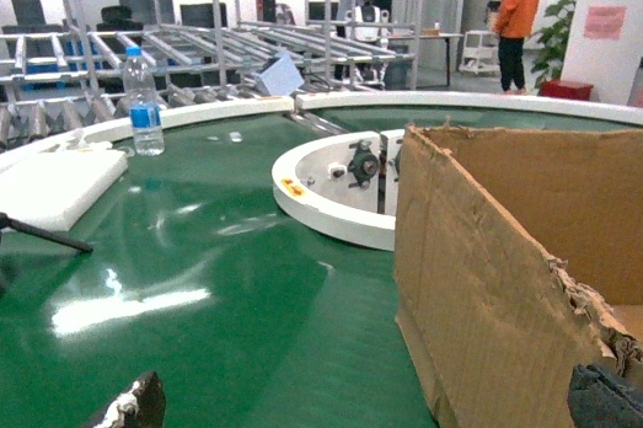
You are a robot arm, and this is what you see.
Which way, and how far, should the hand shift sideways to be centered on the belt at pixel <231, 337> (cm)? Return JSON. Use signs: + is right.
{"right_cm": -10.4}
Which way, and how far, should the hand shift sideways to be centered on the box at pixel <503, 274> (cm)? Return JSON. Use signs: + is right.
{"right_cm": 7.8}
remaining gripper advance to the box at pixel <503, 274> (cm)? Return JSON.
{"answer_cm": 13.4}
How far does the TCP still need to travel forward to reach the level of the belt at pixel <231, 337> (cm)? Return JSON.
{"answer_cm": 32.3}
